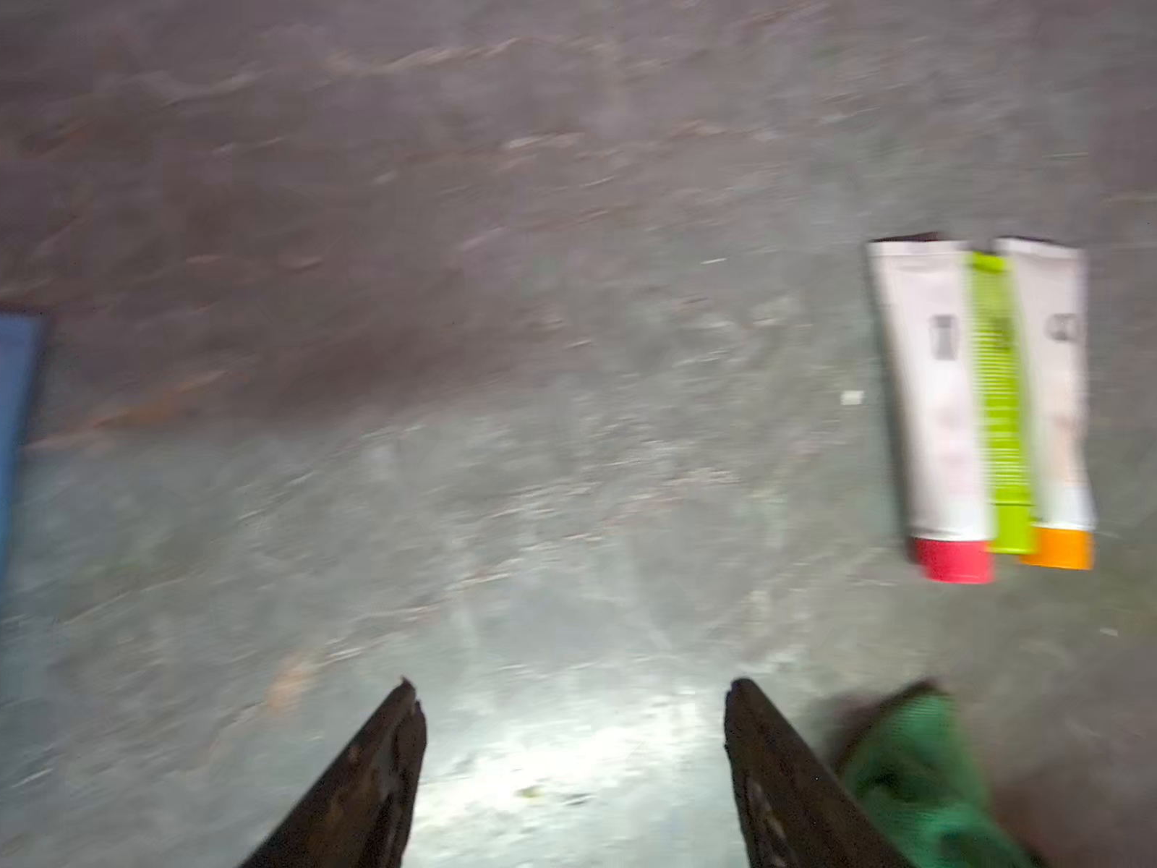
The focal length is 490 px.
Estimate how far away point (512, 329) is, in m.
0.200
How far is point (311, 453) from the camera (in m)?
0.178
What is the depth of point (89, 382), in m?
0.160
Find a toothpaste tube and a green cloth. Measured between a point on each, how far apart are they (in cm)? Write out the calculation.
Toothpaste tube: pixel (919, 269), depth: about 25.1 cm
Green cloth: pixel (909, 772), depth: about 22.9 cm
Gap in the image plane: about 23.0 cm
Depth gap = 25.1 - 22.9 = 2.2 cm
Distance = sqrt(gap in the image plane^2 + depth gap^2) = sqrt(23.0^2 + 2.2^2) = 23.1 cm
